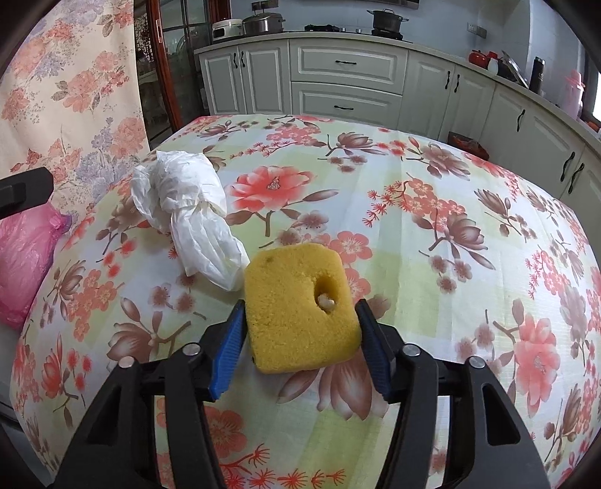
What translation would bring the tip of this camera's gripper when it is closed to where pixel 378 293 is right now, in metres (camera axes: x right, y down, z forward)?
(0.049, -0.007, 0.014)

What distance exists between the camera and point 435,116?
43.94 inches

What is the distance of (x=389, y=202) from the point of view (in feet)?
0.647

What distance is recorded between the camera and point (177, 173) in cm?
14.2

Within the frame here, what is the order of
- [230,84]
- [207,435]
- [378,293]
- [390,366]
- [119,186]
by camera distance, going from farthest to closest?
1. [230,84]
2. [119,186]
3. [378,293]
4. [390,366]
5. [207,435]

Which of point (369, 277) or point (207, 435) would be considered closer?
point (207, 435)

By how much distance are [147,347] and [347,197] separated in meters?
0.201

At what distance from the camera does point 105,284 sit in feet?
0.498

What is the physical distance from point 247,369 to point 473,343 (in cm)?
14.7

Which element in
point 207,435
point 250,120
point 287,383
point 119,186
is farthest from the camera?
point 250,120

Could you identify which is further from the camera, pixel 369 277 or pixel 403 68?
pixel 403 68

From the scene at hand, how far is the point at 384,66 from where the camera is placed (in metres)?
1.006

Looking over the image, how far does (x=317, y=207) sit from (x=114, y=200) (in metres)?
0.267

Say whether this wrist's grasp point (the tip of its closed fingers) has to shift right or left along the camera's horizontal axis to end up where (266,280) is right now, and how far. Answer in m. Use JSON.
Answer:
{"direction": "left", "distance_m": 0.019}

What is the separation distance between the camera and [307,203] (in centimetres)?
19.8

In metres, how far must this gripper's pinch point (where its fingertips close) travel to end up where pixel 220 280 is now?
0.055

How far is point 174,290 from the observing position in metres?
0.149

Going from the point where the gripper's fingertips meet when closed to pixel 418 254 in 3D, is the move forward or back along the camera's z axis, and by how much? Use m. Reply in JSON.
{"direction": "forward", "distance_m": 0.032}

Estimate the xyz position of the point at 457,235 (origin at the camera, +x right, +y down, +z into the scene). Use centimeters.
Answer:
(13.8, -1.2, 17.2)

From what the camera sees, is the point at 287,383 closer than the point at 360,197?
Yes

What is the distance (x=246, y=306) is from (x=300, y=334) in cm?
3.1

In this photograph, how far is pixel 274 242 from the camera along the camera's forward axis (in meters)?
0.173

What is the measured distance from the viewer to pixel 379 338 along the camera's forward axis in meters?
0.084

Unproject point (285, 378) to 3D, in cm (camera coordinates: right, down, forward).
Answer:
(-0.9, 7.1, 11.3)

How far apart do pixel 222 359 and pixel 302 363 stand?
0.118 ft

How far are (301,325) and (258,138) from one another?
0.266 metres

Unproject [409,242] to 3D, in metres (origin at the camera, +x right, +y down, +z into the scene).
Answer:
(0.084, -0.005, 0.168)
